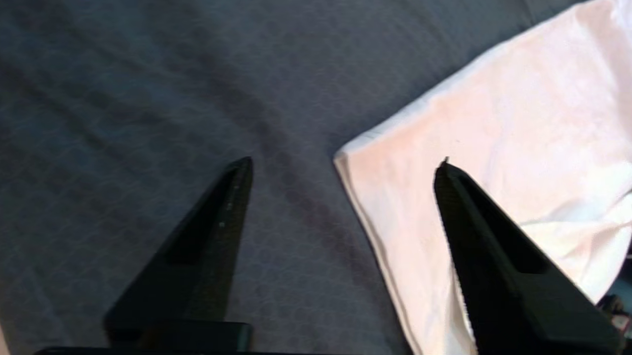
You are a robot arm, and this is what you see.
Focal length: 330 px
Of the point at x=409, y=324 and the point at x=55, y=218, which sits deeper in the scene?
point at x=409, y=324
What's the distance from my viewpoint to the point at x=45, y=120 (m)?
0.104
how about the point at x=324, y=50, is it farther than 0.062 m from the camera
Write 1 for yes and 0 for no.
1
